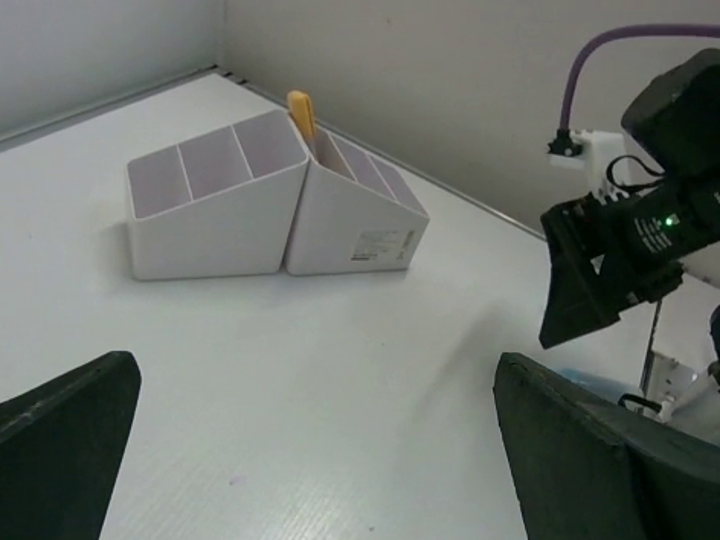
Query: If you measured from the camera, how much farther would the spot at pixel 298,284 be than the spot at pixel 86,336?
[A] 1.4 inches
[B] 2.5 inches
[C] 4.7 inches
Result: [C] 4.7 inches
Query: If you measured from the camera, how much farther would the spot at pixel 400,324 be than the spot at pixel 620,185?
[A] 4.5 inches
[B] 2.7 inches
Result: [A] 4.5 inches
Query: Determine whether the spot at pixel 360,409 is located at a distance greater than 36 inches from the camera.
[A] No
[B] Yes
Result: [A] No
